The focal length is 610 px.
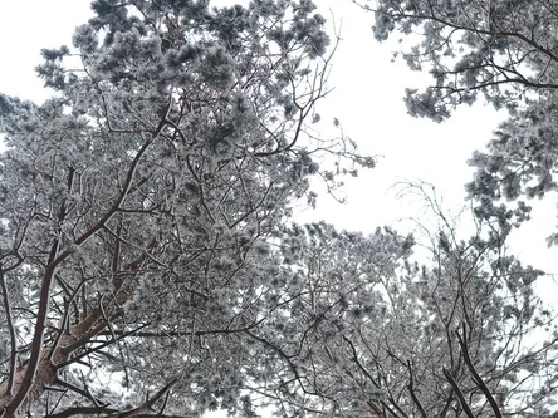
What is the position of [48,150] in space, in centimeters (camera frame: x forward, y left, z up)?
(618, 233, 60)

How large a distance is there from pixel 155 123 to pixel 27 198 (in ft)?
5.22

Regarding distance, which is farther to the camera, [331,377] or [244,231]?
[331,377]

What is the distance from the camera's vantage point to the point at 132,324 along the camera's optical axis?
6405 millimetres

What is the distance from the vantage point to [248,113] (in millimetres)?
4687

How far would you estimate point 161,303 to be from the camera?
230 inches

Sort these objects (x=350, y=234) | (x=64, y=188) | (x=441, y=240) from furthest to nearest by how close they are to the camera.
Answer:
(x=350, y=234) → (x=441, y=240) → (x=64, y=188)

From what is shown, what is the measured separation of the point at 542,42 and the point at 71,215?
6.72 meters

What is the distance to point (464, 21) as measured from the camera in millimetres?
8211

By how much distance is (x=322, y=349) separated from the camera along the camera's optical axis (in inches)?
266

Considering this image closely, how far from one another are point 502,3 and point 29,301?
7146 millimetres

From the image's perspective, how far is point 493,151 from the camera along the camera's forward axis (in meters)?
10.8

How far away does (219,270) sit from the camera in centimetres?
559

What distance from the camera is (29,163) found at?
6122mm

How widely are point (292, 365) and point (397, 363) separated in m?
1.96

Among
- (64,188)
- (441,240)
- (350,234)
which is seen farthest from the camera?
(350,234)

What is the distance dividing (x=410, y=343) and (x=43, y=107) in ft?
17.7

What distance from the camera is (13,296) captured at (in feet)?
24.4

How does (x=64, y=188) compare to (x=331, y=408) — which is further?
(x=331, y=408)

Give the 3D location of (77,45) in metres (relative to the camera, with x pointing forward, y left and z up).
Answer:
(7.48, 2.48, 2.01)

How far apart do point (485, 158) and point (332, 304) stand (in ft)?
19.9

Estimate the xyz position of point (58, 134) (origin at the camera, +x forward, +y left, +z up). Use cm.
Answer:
(616, 222, 75)

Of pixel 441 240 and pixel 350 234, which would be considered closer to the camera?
pixel 441 240
